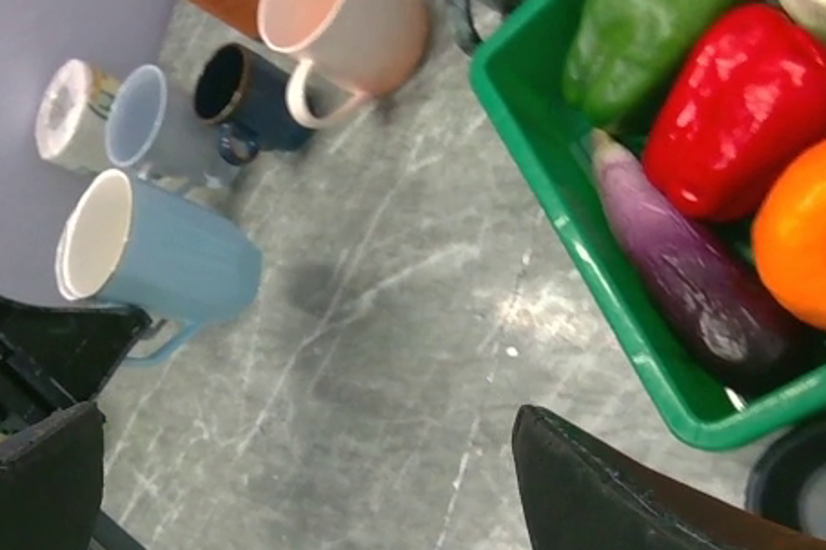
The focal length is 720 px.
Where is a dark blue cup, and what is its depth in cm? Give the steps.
Pixel: (240, 93)
Endpoints: (222, 48), (265, 150)
Apparent span = sqrt((265 - 222)^2 + (150 - 48)^2) = 111 px
Actual span ≈ 8.2 cm
Distance from the camera = focal length * actual span / apparent span = 720 * 8.2 / 111 = 53.2 cm
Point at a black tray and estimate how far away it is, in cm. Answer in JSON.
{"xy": [825, 481], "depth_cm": 30.0}
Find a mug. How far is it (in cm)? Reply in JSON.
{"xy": [338, 9], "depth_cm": 44.1}
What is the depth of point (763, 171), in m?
0.29
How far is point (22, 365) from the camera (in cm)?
36.7
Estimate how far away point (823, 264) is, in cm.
26.5
